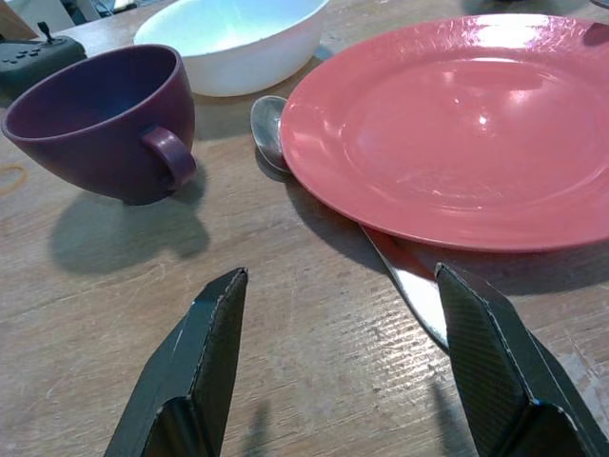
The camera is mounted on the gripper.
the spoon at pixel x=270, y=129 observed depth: 24 centimetres
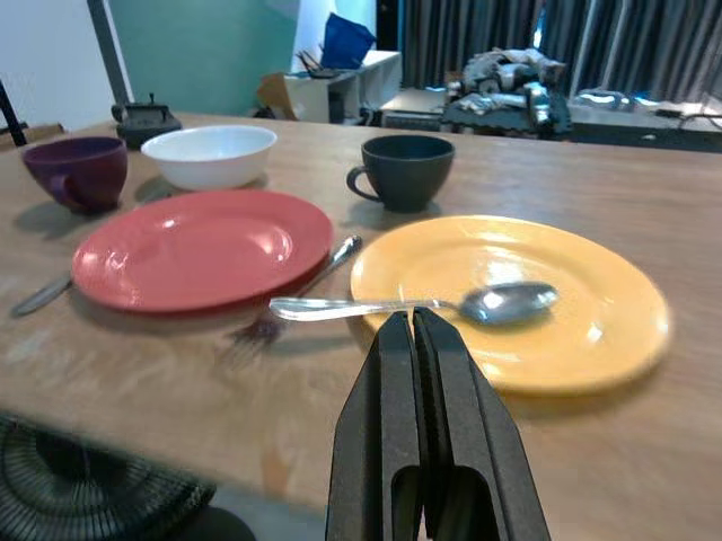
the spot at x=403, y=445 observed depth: 7 centimetres
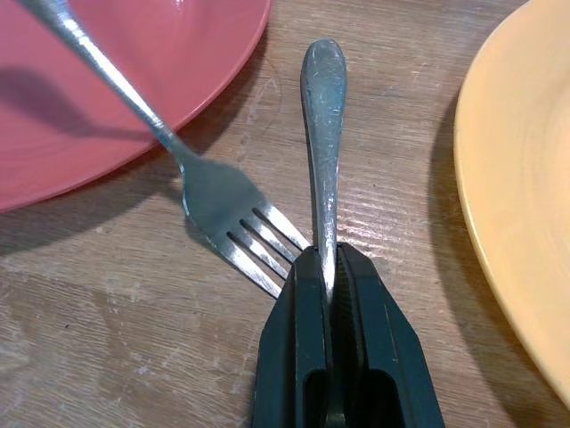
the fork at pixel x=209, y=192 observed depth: 11 centimetres
